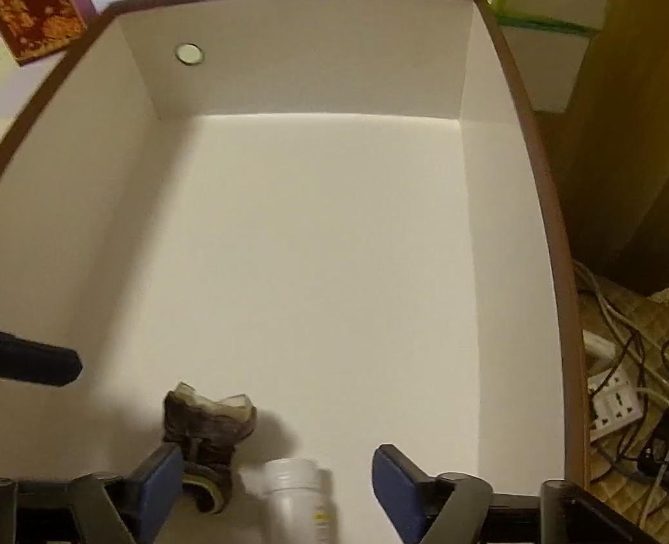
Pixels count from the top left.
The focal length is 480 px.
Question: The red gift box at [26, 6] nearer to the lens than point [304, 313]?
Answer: no

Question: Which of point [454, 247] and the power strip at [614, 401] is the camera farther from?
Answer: My answer is the power strip at [614, 401].

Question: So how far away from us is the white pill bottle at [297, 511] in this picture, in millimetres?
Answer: About 185 millimetres from the camera.

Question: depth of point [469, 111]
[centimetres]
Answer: 30 centimetres.

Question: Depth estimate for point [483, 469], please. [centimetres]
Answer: Approximately 20 centimetres.

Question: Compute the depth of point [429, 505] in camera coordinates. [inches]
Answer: Close to 4 inches.

